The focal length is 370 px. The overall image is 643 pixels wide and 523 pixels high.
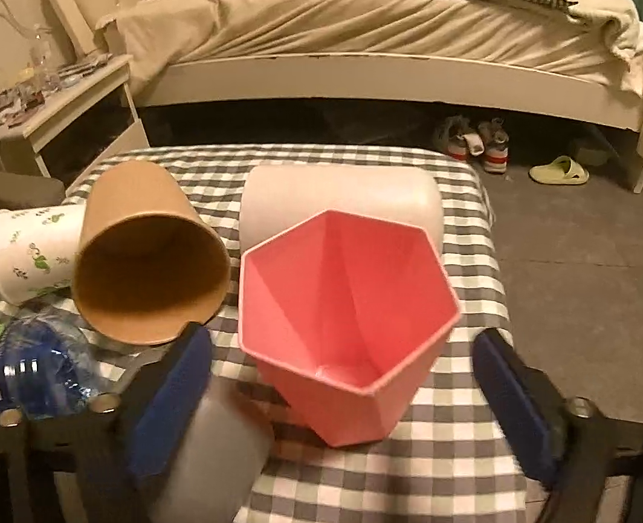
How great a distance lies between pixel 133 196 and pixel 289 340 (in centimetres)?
10.6

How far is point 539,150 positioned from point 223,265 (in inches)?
53.86

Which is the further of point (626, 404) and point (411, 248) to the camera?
point (626, 404)

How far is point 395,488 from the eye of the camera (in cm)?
14.4

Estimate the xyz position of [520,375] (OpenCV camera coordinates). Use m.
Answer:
(0.050, 0.030, 0.082)

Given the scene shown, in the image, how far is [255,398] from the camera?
0.181m

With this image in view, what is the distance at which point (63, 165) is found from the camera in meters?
0.863

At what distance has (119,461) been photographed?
5.7 centimetres

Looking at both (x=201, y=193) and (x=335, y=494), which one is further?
(x=201, y=193)

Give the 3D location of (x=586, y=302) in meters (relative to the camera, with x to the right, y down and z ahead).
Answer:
(0.661, 0.120, 0.764)

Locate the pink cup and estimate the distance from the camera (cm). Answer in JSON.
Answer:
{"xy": [344, 322], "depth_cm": 16.6}

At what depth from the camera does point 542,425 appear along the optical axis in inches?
2.62

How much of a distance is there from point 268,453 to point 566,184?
1.311 metres

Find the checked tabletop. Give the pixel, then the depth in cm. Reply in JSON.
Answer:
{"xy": [374, 497], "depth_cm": 14.2}

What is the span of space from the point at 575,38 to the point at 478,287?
1.011 meters

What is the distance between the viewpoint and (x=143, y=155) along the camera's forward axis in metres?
0.357

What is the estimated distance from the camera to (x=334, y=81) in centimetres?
95.6

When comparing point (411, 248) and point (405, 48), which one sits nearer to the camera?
point (411, 248)

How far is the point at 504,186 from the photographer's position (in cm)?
107.8
